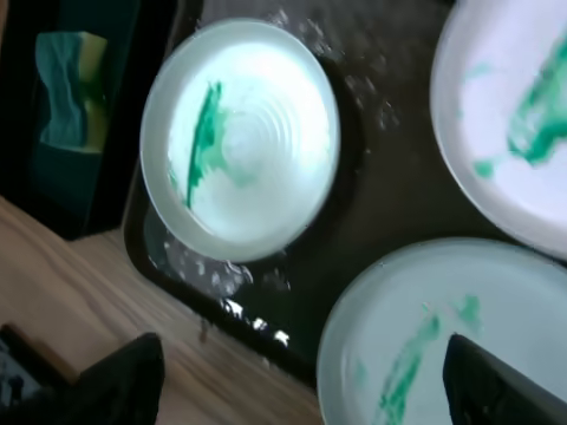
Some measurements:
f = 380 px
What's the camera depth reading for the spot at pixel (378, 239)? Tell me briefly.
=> It's 26.8 cm away.
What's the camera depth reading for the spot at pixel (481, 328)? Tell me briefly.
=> It's 23.4 cm away.
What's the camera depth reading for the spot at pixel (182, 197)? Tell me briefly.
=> It's 34.8 cm away.
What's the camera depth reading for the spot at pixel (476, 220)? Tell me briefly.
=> It's 23.7 cm away.
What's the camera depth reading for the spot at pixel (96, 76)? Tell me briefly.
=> It's 38.4 cm away.
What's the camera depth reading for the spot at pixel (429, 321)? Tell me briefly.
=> It's 24.7 cm away.
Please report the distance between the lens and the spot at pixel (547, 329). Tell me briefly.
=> The spot at pixel (547, 329) sits about 21.6 cm away.
